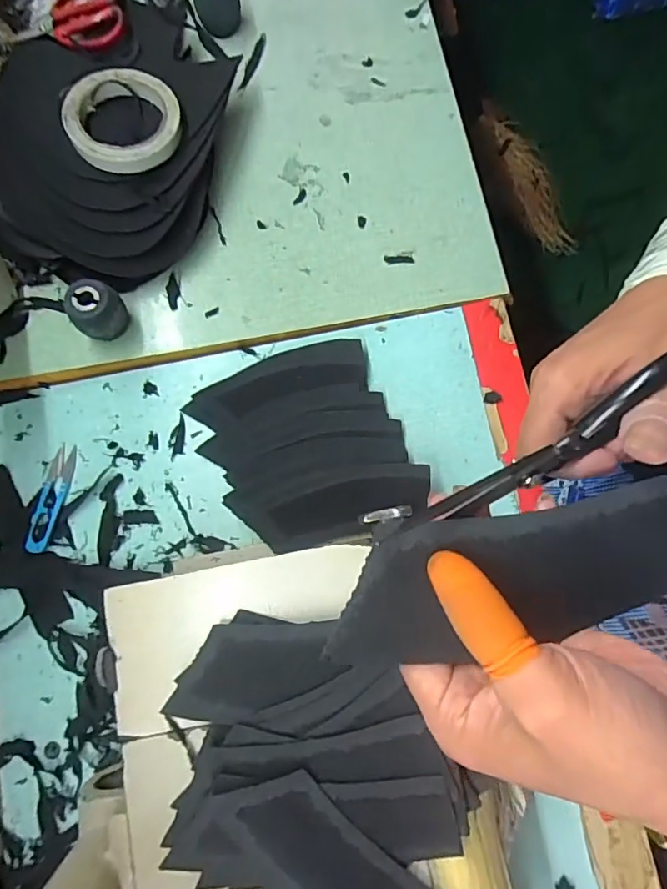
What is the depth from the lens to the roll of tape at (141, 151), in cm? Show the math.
Opposite edges: (61, 120), (182, 120)
Actual span across the line of sight ≈ 11.4 cm
Span in the image = 182 - 61 = 121 px
Focal length ≈ 500 px
Depth = focal length × actual span / span in the image = 500 × 11.4 / 121 = 47.1 cm
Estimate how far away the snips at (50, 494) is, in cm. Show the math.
Opposite edges: (72, 447), (33, 554)
Actual span across the line of sight ≈ 10.8 cm
Span in the image = √((72 - 33)² + (554 - 447)²) = 114 px
Depth = focal length × actual span / span in the image = 500 × 10.8 / 114 = 47.4 cm
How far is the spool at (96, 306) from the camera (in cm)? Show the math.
Opposite edges: (64, 310), (128, 310)
Actual span across the line of sight ≈ 5.9 cm
Span in the image = 128 - 64 = 64 px
Depth = focal length × actual span / span in the image = 500 × 5.9 / 64 = 46.1 cm
